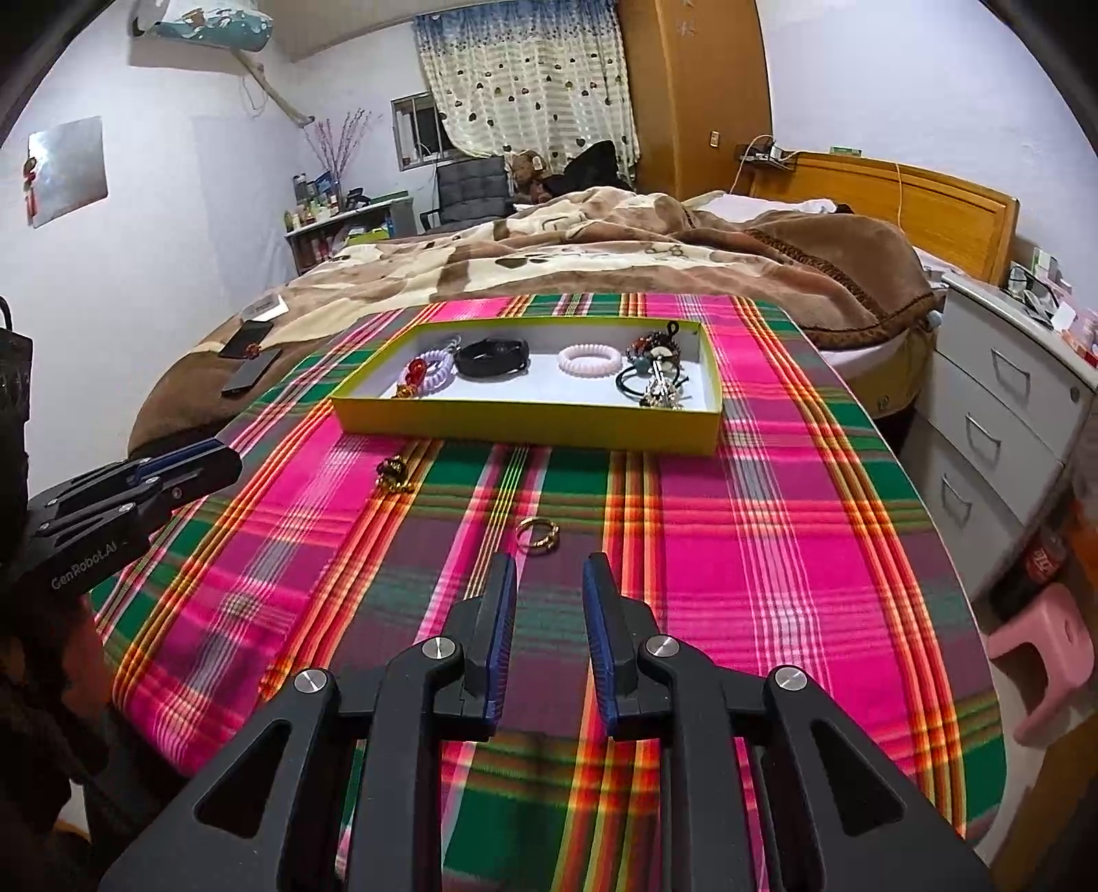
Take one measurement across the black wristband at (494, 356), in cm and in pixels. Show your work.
Actual span ≈ 6.5 cm
Endpoints: (455, 360), (528, 354)
Span in the image = √((528 − 455)² + (360 − 354)²) = 73 px
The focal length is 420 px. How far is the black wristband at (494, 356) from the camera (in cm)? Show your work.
Depth = focal length × actual span ÷ span in the image = 420 × 6.5 ÷ 73 = 37.4 cm
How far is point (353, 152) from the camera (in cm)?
204.7
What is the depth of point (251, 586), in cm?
19.7
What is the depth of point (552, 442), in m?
0.271
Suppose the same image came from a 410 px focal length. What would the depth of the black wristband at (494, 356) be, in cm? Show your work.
Depth = focal length × actual span ÷ span in the image = 410 × 6.5 ÷ 73 = 36.5 cm
